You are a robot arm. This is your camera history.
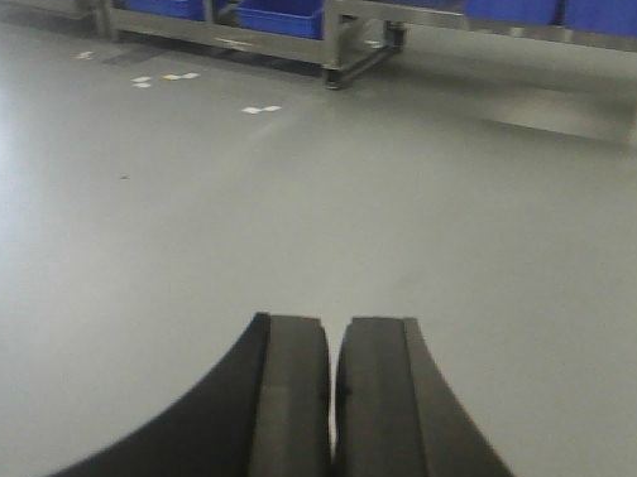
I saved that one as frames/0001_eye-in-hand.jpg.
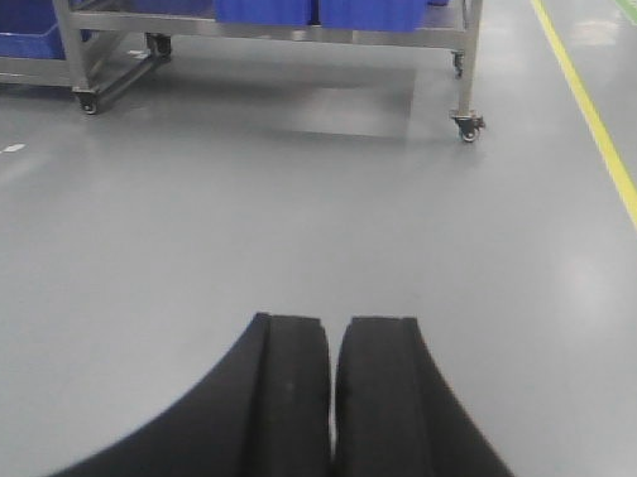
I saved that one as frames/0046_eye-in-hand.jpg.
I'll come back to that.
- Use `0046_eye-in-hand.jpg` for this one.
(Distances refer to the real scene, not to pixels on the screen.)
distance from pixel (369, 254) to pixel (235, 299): 39 cm
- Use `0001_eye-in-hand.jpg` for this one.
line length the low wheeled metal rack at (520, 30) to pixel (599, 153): 51 cm
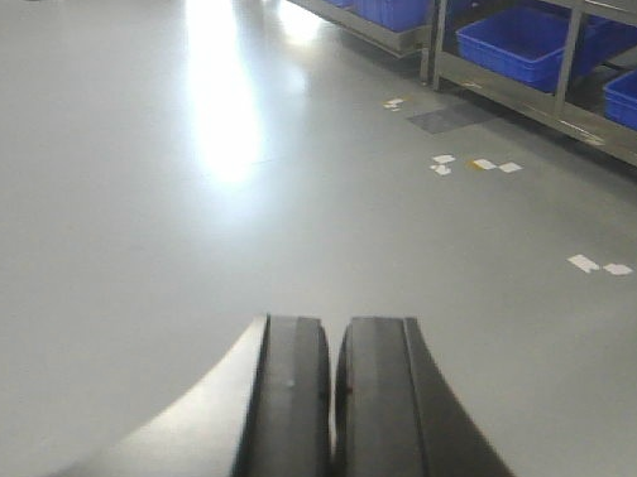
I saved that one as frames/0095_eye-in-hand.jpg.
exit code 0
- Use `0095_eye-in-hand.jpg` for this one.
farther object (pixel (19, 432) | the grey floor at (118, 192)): the grey floor at (118, 192)
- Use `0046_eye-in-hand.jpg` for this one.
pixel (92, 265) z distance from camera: 165 cm
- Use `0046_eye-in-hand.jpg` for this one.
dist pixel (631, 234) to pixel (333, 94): 131 cm
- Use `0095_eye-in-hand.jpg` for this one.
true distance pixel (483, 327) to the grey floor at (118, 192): 119 cm
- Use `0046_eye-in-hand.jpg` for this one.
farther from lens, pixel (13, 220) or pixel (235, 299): pixel (13, 220)
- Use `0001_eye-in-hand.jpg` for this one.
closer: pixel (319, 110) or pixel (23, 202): pixel (23, 202)
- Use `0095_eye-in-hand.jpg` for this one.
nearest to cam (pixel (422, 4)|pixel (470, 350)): pixel (470, 350)
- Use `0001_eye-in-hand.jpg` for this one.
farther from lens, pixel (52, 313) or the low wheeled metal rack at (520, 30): the low wheeled metal rack at (520, 30)
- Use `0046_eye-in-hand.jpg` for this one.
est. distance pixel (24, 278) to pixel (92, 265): 16 cm
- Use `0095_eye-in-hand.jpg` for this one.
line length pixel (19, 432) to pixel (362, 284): 81 cm
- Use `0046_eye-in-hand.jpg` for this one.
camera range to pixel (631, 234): 177 cm
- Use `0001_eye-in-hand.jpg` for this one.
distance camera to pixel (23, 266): 166 cm
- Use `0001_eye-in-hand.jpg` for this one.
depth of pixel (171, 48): 316 cm
